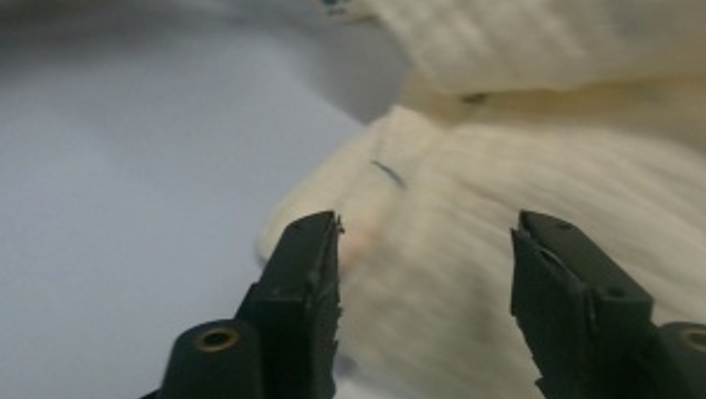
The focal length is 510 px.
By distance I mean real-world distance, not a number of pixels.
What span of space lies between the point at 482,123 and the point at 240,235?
0.09 m

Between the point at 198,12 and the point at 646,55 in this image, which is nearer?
the point at 646,55

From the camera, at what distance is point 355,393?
0.425ft

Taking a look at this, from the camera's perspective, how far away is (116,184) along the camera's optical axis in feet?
0.59

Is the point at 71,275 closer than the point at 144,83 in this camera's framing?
Yes

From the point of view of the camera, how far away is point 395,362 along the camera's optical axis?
0.13 meters

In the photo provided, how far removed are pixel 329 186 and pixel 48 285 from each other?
0.09m

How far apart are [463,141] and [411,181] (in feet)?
0.07

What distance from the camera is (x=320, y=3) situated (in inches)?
8.75

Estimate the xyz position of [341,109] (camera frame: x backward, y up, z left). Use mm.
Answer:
(-187, 33, 4)

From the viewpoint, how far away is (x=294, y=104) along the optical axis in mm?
192

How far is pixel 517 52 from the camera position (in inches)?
6.10

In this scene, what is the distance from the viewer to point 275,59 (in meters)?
0.21

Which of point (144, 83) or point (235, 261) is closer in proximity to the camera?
point (235, 261)

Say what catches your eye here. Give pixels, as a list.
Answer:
- cloth (592, 163)

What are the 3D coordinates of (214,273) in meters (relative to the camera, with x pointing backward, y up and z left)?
(-0.156, -0.022, 0.041)

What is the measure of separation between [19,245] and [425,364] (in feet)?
0.45

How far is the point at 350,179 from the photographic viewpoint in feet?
0.54
